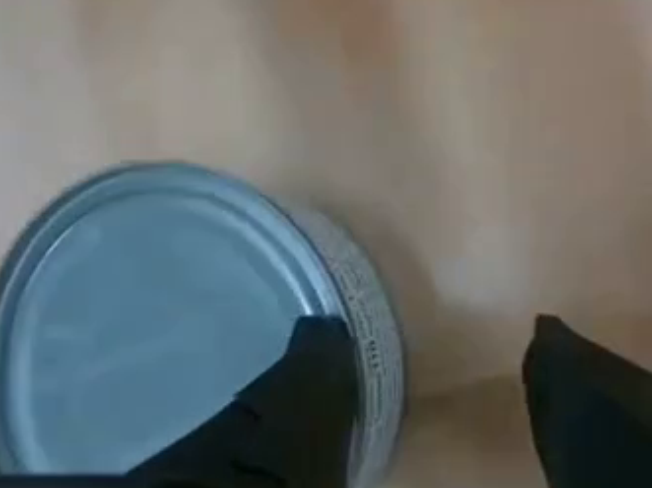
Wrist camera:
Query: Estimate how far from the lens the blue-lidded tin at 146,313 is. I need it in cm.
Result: 11.7cm, roughly.
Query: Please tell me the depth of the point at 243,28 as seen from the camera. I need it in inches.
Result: 5.6in.
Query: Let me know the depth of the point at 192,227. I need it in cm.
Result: Approximately 11.3cm.
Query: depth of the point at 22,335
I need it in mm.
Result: It's about 126mm away.
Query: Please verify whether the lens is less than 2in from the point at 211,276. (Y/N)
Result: N
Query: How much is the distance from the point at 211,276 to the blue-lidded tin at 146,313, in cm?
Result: The distance is about 1.5cm.
